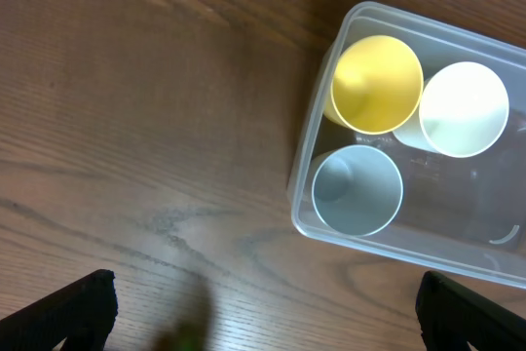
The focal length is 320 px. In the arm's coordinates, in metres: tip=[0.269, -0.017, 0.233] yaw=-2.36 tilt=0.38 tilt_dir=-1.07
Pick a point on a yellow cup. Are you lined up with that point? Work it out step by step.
Yellow cup: at (373, 98)
Where the gripper would land: (236, 186)
Offset right in the image ≈ 0.140 m
Offset up in the image ≈ 0.093 m
Image right, in the arm's axes = (cos(yaw), sin(yaw)) = (cos(-2.36), sin(-2.36)) = (-0.710, -0.704)
Image up, in the arm's axes = (-sin(yaw), cos(yaw)) = (0.704, -0.710)
Move = offset right × image right + offset up × image up = 0.140 × (-0.710, -0.704) + 0.093 × (0.704, -0.710) = (-0.034, -0.165) m
New position = tip + move = (0.269, -0.017) + (-0.034, -0.165) = (0.235, -0.182) m
Distance to move = √((-0.034)² + (-0.165)²) = 0.168 m
Lined up (within 0.02 m)? 0.168 ≥ 0.02, so no
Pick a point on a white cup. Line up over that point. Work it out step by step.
White cup: at (453, 127)
Where the gripper would land: (236, 186)
Offset right in the image ≈ 0.186 m
Offset up in the image ≈ 0.062 m
Image right, in the arm's axes = (cos(yaw), sin(yaw)) = (cos(-2.36), sin(-2.36)) = (-0.710, -0.704)
Image up, in the arm's axes = (-sin(yaw), cos(yaw)) = (0.704, -0.710)
Move = offset right × image right + offset up × image up = 0.186 × (-0.710, -0.704) + 0.062 × (0.704, -0.710) = (-0.088, -0.175) m
New position = tip + move = (0.269, -0.017) + (-0.088, -0.175) = (0.181, -0.192) m
Distance to move = √((-0.088)² + (-0.175)²) = 0.196 m
Lined up before the move (within 0.02 m)? 0.196 ≥ 0.02, so no
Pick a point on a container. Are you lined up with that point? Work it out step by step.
Container: at (479, 225)
Where the gripper would land: (236, 186)
Offset right in the image ≈ 0.282 m
Offset up in the image ≈ -0.046 m
Image right, in the arm's axes = (cos(yaw), sin(yaw)) = (cos(-2.36), sin(-2.36)) = (-0.710, -0.704)
Image up, in the arm's axes = (-sin(yaw), cos(yaw)) = (0.704, -0.710)
Move = offset right × image right + offset up × image up = 0.282 × (-0.710, -0.704) + (-0.046) × (0.704, -0.710) = (-0.233, -0.166) m
New position = tip + move = (0.269, -0.017) + (-0.233, -0.166) = (0.036, -0.183) m
Distance to move = √((-0.233)² + (-0.166)²) = 0.286 m
Lined up (within 0.02 m)? 0.286 ≥ 0.02, so no
